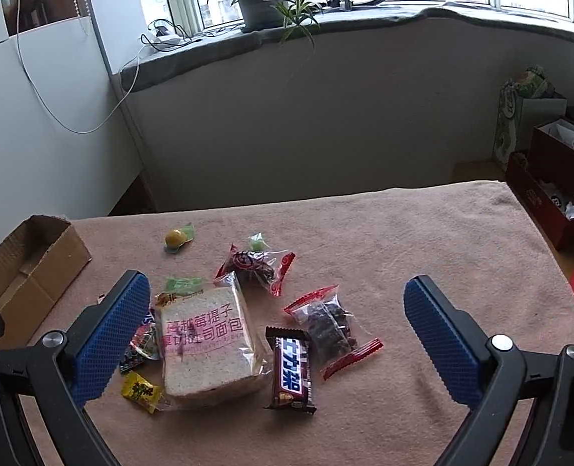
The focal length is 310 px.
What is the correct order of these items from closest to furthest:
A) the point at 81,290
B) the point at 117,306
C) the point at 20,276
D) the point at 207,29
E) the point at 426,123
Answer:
the point at 117,306, the point at 81,290, the point at 20,276, the point at 426,123, the point at 207,29

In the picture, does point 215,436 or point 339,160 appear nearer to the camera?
point 215,436

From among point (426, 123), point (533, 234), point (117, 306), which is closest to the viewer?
point (117, 306)

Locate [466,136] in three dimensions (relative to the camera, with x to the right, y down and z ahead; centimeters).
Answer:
(53.3, -26.4, 76.1)

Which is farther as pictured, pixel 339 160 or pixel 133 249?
pixel 339 160

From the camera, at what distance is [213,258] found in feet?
1.19

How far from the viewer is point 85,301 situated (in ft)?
1.09

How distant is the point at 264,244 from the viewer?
354 millimetres

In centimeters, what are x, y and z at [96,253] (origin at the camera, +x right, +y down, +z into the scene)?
(-28.5, 4.1, 40.0)

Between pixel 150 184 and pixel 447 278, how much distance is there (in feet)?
3.03

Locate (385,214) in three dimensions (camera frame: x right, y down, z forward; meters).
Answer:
(0.120, -0.020, 0.363)

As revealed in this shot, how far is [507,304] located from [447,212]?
0.15m

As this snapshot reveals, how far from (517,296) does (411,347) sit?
0.12m

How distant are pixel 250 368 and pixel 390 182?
2.563ft

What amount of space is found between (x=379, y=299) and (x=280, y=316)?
95 mm

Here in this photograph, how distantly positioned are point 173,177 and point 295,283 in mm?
735

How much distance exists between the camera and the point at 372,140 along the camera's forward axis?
0.79 m

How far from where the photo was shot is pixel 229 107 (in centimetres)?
74.8

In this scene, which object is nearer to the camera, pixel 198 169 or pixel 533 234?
pixel 533 234

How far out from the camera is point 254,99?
73.1 centimetres

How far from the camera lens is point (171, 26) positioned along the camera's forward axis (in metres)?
0.92

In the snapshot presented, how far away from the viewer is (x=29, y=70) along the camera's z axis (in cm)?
41.4

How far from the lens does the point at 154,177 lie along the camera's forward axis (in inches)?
36.30
